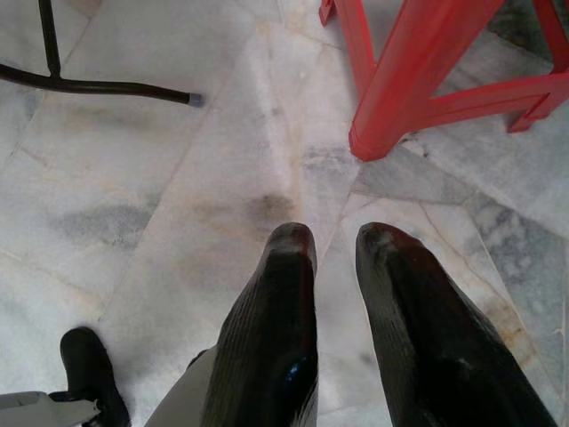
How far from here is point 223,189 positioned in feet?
2.25

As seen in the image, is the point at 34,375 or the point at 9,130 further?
the point at 9,130

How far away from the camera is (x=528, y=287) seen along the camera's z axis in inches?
25.74

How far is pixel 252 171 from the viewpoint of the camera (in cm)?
69.2

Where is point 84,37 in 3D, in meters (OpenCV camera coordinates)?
(-0.429, -0.365, 0.757)

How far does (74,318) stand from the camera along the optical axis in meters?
0.66

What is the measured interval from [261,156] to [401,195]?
0.28 meters

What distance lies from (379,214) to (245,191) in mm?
256

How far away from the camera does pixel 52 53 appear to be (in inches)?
23.28

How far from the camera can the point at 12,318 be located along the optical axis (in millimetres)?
661

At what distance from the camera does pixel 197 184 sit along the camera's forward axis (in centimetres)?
69.0

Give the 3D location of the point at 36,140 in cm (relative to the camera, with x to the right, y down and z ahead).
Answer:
(-50.5, -14.0, 72.0)

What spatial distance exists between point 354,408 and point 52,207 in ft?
2.22

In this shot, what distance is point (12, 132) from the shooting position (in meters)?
0.73

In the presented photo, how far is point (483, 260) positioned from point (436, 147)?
9.00 inches

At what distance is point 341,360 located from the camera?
0.64 meters

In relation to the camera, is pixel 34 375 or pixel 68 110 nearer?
pixel 34 375

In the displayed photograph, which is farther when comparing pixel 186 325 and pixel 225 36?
pixel 225 36

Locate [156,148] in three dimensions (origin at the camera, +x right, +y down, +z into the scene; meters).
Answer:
(-0.257, -0.121, 0.706)

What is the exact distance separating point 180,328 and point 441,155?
58.7cm

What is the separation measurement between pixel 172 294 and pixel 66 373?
0.701 ft
